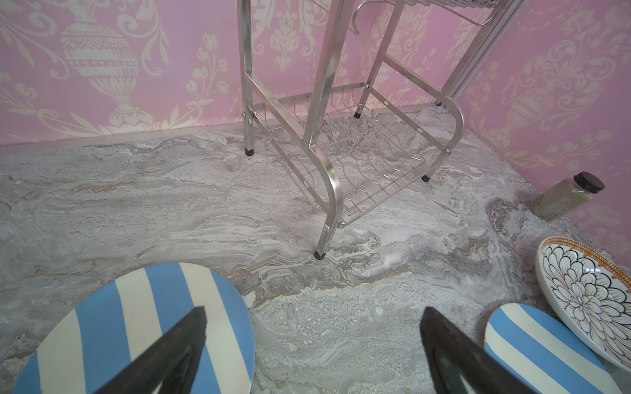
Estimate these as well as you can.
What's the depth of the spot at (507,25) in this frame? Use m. 0.594 m
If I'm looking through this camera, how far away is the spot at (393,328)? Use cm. 29.7 cm
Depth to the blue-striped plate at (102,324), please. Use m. 0.235 m
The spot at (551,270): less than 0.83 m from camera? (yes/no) Yes
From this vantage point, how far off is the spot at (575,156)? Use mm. 538 mm
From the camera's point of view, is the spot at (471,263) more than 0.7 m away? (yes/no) No
